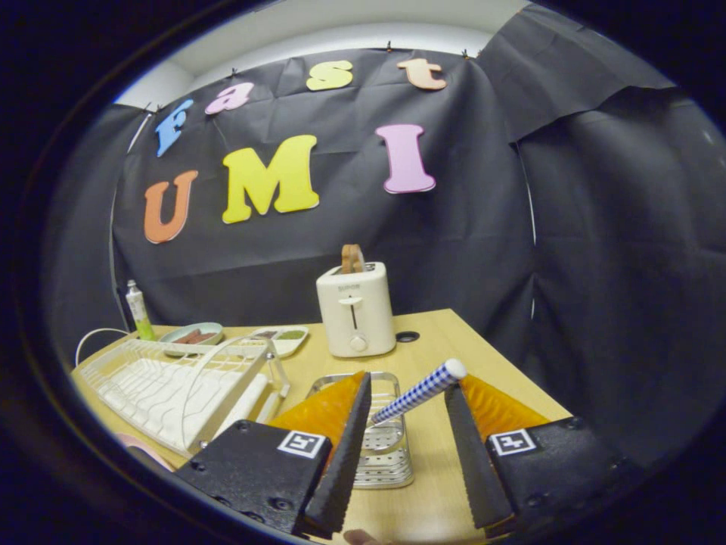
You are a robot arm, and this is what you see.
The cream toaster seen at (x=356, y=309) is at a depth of 38.3cm.
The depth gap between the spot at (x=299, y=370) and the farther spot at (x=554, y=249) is 21.1cm.
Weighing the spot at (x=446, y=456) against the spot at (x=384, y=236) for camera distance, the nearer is the spot at (x=446, y=456).
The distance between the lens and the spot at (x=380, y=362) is 38.0cm.
